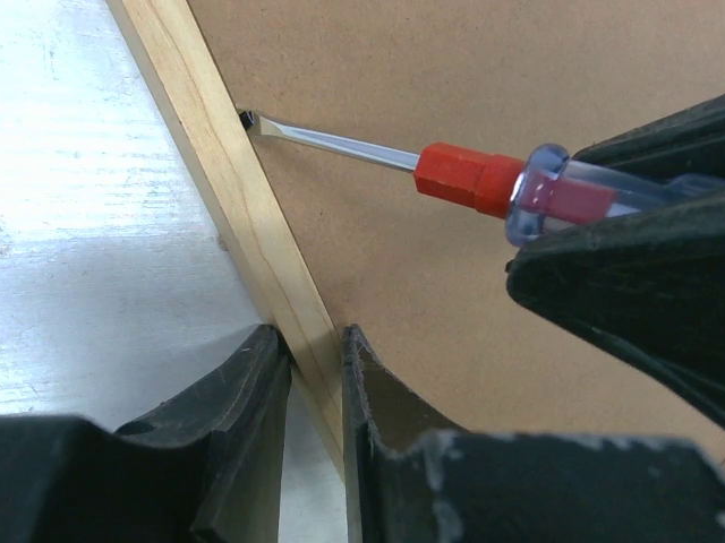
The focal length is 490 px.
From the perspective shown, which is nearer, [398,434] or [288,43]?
[398,434]

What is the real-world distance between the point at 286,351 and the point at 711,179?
0.09m

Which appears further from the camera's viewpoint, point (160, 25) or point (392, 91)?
point (392, 91)

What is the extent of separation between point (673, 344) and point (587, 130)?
156 millimetres

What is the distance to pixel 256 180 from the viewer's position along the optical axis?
5.27 inches

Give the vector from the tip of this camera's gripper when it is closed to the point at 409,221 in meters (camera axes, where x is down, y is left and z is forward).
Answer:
(-0.036, -0.032, 0.023)

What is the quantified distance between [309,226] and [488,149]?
7.8cm

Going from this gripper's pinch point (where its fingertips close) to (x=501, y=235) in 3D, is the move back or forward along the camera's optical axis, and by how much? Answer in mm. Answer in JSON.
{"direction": "forward", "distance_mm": 43}

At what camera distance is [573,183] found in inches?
3.58

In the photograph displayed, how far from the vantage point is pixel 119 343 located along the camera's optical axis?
13.0cm

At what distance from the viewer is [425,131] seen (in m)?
0.17

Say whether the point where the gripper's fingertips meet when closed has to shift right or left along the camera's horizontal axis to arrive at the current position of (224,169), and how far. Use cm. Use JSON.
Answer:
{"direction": "left", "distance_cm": 2.1}

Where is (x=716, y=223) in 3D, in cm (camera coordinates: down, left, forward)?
(-0.6, -4.6, 6.6)

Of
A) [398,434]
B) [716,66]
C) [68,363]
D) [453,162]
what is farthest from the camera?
[716,66]

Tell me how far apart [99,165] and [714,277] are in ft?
0.44

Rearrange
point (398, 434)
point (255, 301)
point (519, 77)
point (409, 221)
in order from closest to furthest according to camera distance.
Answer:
point (398, 434) < point (255, 301) < point (409, 221) < point (519, 77)

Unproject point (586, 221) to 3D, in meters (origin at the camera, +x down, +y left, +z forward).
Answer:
(-0.009, -0.040, 0.090)

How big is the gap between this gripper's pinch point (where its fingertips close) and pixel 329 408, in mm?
24

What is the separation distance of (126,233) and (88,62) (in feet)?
0.15

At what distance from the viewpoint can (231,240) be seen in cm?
13.7

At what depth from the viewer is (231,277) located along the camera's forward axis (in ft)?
0.47

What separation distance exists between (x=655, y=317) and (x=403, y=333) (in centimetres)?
9.9

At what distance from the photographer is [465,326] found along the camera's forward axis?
18.4cm

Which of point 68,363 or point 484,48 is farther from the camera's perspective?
point 484,48

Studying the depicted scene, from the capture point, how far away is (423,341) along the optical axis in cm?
17.6

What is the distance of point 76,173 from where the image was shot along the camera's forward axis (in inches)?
4.83

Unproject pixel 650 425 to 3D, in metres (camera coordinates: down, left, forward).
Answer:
(0.074, -0.138, 0.242)
